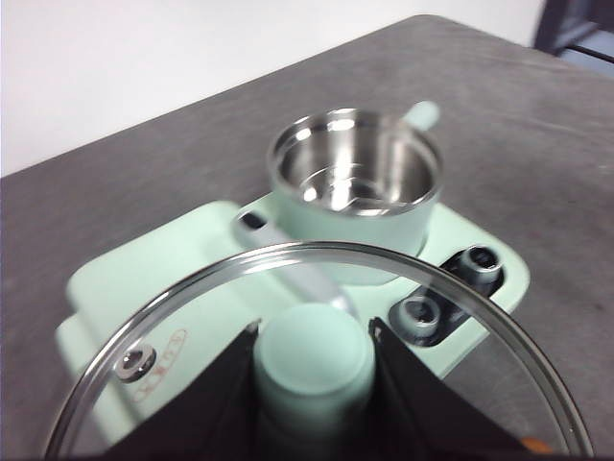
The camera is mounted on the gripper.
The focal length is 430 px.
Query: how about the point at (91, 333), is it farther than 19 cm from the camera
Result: Yes
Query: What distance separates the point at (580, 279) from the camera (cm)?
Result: 47.5 cm
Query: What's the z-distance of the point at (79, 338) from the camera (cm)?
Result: 33.8 cm
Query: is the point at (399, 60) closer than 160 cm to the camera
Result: Yes
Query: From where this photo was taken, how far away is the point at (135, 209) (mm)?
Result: 550 mm
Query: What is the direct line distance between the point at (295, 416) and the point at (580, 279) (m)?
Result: 0.478 m
